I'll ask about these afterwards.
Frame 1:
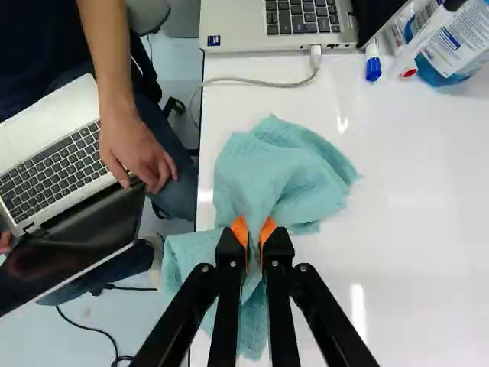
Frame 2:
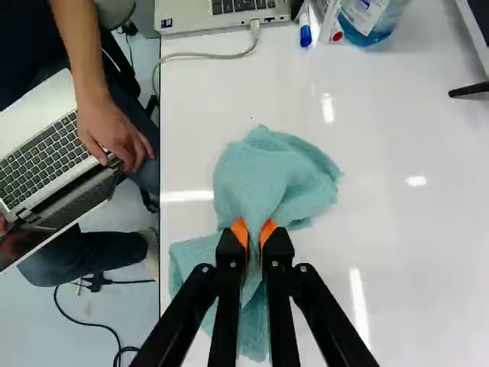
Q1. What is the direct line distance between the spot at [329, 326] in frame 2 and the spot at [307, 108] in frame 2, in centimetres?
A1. 26.5 cm

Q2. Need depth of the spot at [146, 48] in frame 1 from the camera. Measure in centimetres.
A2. 115.0 cm

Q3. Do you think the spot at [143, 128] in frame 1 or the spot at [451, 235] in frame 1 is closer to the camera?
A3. The spot at [451, 235] in frame 1

